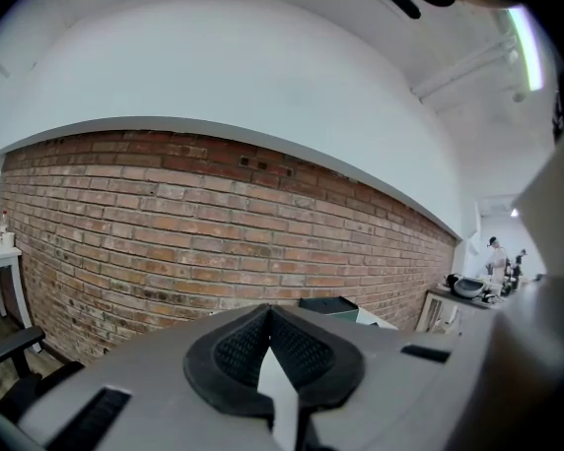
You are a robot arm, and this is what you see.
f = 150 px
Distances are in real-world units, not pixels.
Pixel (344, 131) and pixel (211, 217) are 0.67 metres apart.
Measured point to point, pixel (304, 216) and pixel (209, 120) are 0.52 metres apart.
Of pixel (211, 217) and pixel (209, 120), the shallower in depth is pixel (209, 120).
